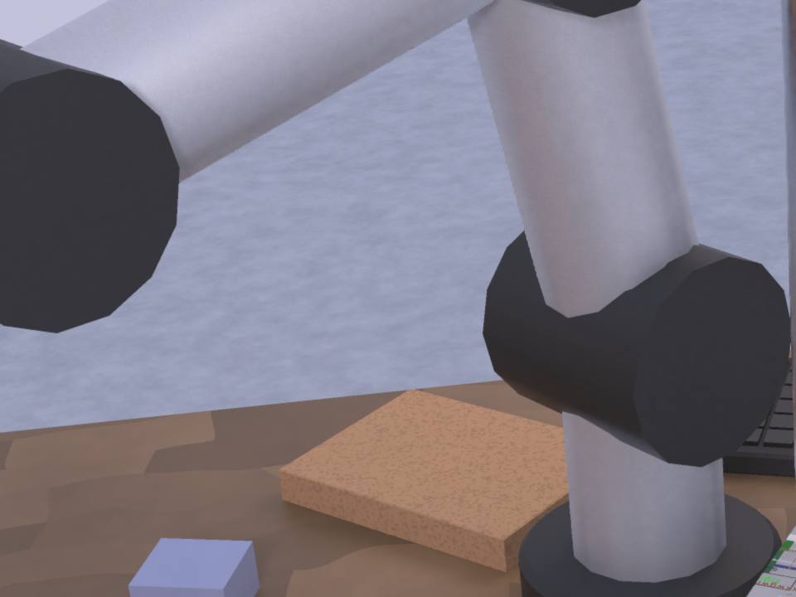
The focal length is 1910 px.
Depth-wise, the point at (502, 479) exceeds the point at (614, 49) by 26cm.
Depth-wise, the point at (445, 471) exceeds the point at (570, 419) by 17cm.
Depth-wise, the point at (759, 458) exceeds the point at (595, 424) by 18cm.
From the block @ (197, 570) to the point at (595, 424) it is 23cm.
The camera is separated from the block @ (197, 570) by 98cm.
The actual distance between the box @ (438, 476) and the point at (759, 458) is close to 18cm.
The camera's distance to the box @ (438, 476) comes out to 107cm.
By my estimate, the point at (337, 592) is 100cm from the camera.
